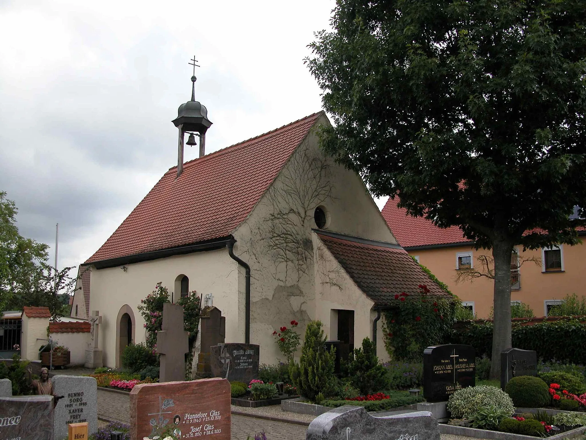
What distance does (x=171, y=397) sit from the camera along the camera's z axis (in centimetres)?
722

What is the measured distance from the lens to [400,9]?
1545cm

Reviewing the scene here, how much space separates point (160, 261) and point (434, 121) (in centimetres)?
1008

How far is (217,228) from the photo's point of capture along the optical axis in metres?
17.0

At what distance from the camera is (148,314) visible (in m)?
18.0

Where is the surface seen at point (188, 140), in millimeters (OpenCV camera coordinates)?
(-4695, -3587, 24969)

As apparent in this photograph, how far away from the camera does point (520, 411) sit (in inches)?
448

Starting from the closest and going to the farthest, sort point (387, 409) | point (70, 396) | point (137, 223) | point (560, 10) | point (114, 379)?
point (70, 396), point (387, 409), point (560, 10), point (114, 379), point (137, 223)

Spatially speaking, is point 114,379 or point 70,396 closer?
point 70,396

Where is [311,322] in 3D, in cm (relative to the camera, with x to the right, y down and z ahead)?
(43, 238, 1285)

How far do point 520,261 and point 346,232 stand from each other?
1255 centimetres

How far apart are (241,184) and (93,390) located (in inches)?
412

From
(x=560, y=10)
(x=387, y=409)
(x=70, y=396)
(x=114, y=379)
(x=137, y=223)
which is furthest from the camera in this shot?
(x=137, y=223)

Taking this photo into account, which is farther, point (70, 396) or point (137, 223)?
point (137, 223)

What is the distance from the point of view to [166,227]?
20.2 meters

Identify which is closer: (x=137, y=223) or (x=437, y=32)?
(x=437, y=32)

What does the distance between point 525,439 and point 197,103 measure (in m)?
19.4

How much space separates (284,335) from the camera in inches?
644

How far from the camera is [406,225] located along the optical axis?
3244cm

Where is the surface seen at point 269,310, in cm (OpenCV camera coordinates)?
(-70, 269, 1661)

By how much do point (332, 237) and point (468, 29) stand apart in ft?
25.7

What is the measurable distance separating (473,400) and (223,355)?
241 inches

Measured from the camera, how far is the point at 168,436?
670cm
